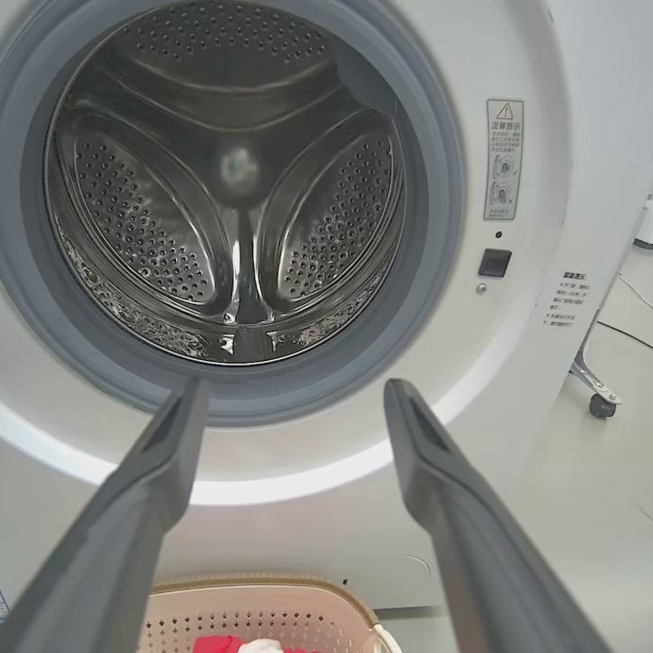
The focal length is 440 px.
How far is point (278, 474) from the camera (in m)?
0.417
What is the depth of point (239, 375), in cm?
37.6
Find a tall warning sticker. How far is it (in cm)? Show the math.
Location: (506, 110)
Edge pixels: (503, 220), (506, 100)
Size in the image = √((506 − 503)² + (220 − 100)²) = 120 px
Physical size ≈ 8.0 cm
Distance from the camera = focal length × physical size / size in the image = 440 × 8.0 / 120 = 29.3 cm
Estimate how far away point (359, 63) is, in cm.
29.2
